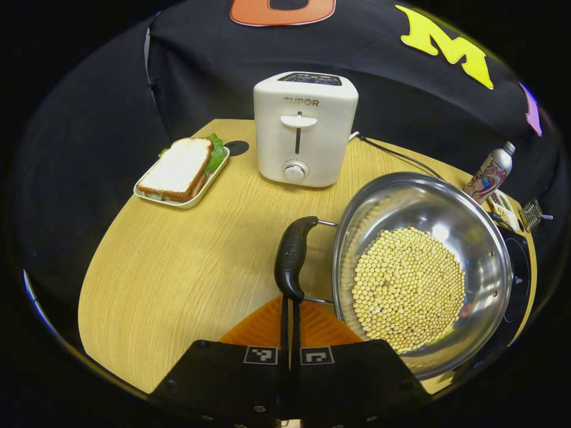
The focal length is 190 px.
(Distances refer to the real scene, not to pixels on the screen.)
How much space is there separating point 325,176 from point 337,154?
0.040 metres

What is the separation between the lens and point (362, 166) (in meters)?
0.303

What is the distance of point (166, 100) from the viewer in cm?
38.3

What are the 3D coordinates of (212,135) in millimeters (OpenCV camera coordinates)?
(-128, -153, 287)

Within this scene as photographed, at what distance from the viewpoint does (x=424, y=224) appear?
20.6 cm

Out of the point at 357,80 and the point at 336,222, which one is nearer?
the point at 336,222

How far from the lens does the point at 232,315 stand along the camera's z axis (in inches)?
6.06

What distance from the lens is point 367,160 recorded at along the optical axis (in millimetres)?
317

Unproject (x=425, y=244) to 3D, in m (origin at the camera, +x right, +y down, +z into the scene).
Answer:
(0.182, 0.045, 0.197)

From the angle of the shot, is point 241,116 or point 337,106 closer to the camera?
point 337,106

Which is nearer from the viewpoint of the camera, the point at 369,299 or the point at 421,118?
the point at 369,299

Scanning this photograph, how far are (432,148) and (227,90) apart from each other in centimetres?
63.1

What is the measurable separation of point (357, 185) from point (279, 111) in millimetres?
170

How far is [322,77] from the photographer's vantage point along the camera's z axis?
20.7cm

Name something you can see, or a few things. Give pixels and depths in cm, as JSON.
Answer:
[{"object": "soybeans", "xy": [408, 288], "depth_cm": 16.5}, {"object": "pot", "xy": [422, 267], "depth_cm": 17.9}]

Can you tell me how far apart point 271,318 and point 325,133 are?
0.199 meters

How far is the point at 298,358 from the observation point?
5.9cm

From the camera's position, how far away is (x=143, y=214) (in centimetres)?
22.5
